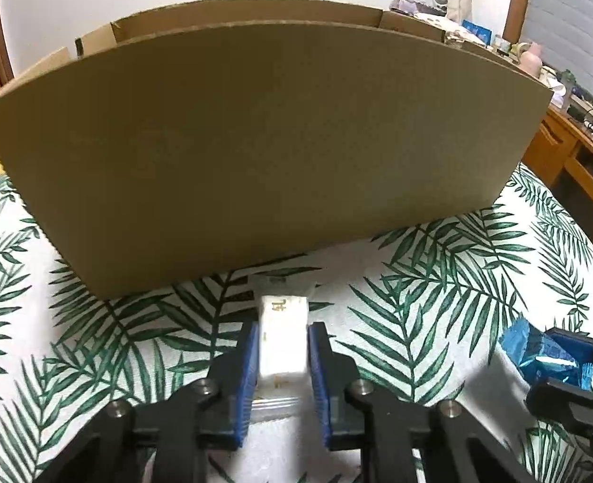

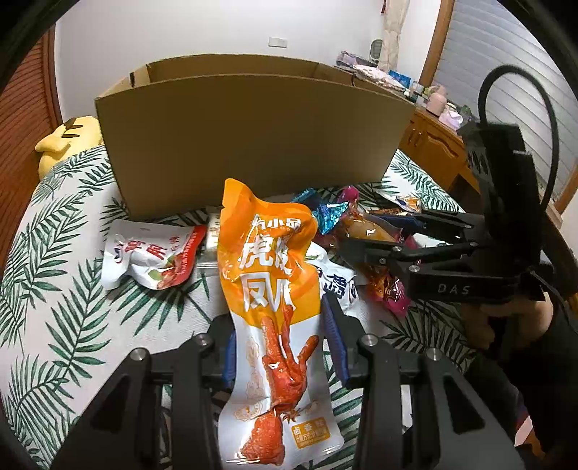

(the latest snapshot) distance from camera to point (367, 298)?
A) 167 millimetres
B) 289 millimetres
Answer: A)
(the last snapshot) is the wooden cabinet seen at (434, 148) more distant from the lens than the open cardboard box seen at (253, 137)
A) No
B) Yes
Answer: B)
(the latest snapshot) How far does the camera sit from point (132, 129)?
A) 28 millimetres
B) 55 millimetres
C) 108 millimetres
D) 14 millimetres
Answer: C)
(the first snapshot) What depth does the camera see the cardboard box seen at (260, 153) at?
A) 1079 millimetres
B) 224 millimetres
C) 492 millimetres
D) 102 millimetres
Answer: D)
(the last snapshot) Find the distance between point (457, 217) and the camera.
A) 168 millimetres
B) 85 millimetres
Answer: A)
